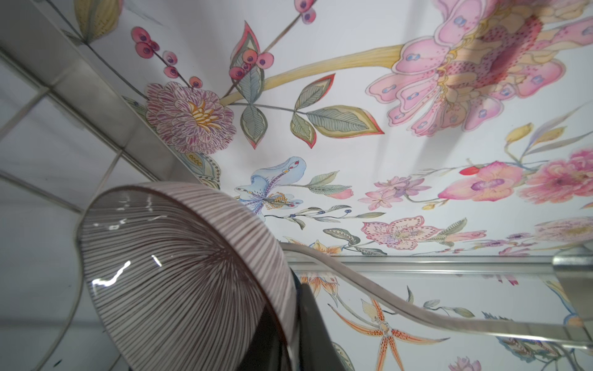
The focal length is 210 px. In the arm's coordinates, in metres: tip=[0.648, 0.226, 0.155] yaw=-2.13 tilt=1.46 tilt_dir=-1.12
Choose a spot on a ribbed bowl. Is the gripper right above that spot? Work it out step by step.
Ribbed bowl: pixel (179, 273)
Spot straight below the gripper: (118, 296)
Gap right in the image ~ 0.012 m
Gap up in the image ~ 0.012 m
Image right, in the arm's axes = (cos(yaw), sin(yaw)) = (cos(-2.13), sin(-2.13)) = (-0.531, -0.848)
Image up, in the arm's axes = (-sin(yaw), cos(yaw)) = (0.848, -0.531)
Move = gap right * image right + gap up * image up = 0.012 * (-0.531, -0.848) + 0.012 * (0.848, -0.531) = (0.004, -0.017) m
New position = tip + move = (0.648, 0.226) + (0.004, -0.017) = (0.652, 0.209) m
Length of the move = sqrt(0.004**2 + (-0.017)**2) = 0.017 m
Lined up (within 0.02 m)? 0.017 < 0.02, so yes
